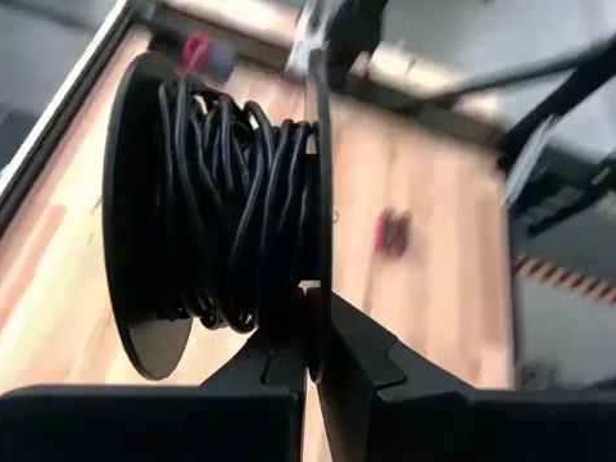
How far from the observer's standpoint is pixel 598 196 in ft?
2.94

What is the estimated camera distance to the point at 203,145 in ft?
0.30

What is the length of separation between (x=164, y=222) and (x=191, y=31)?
0.73 m

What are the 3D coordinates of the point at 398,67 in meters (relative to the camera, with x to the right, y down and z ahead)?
(0.180, -0.329, 0.853)

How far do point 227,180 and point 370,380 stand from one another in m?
0.05

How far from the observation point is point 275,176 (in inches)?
3.58

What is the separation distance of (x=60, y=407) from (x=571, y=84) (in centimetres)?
83.9

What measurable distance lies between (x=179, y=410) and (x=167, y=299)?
6.6cm

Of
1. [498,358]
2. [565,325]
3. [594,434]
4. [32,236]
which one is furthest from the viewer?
[565,325]

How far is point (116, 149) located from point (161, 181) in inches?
0.48

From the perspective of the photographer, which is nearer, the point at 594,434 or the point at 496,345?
the point at 594,434

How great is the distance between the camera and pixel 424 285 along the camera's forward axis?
64.8 centimetres

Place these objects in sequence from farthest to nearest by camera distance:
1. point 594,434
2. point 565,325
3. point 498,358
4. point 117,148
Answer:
point 565,325, point 498,358, point 117,148, point 594,434

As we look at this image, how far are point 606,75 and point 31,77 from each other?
5.935ft

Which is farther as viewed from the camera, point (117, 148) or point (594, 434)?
point (117, 148)

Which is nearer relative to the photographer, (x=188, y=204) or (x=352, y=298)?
(x=188, y=204)

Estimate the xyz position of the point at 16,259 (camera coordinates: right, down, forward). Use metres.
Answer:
(-0.362, 0.036, 0.482)

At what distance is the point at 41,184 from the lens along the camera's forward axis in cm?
53.5

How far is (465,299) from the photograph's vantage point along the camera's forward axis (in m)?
0.66

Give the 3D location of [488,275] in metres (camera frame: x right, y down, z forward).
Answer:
(0.289, 0.072, 0.695)

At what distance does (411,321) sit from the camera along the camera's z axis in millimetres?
614

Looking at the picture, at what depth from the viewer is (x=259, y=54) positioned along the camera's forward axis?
2.442 ft

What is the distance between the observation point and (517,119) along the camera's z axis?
0.85 metres
